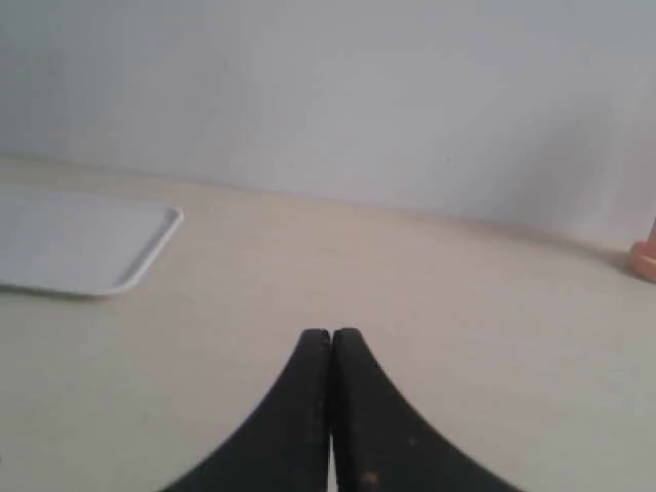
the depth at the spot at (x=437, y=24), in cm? 60.4 centimetres.
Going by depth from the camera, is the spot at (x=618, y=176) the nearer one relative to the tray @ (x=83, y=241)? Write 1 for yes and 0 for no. 0
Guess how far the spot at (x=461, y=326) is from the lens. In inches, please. 19.0 inches.
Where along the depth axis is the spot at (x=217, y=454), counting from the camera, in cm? 6.9 centimetres.
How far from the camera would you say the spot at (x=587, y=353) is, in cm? 46.8 centimetres.
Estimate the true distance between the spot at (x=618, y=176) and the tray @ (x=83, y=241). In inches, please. 25.7 inches.
